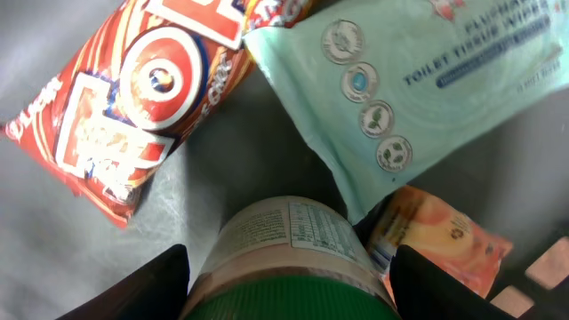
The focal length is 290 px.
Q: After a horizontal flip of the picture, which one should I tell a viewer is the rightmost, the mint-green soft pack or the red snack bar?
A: The red snack bar.
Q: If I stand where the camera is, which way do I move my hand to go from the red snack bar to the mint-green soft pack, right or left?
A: Right.
